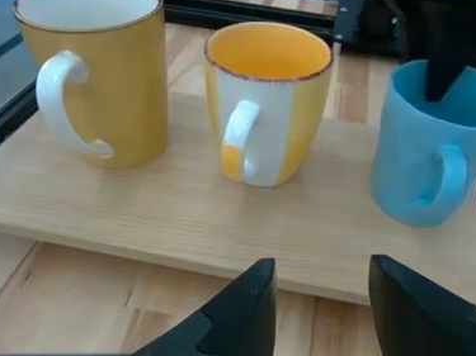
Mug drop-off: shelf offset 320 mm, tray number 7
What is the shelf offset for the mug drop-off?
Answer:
320 mm
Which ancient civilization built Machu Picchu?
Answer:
The Inca built Machu Picchu in the 15th century.
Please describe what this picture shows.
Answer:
Three mugs stand on a light wooden board, with black gripper fingers in the foreground and a dark object at the upper right by one of the mugs.
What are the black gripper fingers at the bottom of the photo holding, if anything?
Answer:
They are not holding anything.
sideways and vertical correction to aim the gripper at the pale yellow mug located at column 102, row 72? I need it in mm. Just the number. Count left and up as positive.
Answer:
(+127, +45)
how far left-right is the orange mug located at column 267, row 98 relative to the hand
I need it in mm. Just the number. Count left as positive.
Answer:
+21
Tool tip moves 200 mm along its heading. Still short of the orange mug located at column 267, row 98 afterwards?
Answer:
no
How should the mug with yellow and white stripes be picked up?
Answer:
Grip it gently by the handle or around its sides and keep it upright, since it could break if dropped.
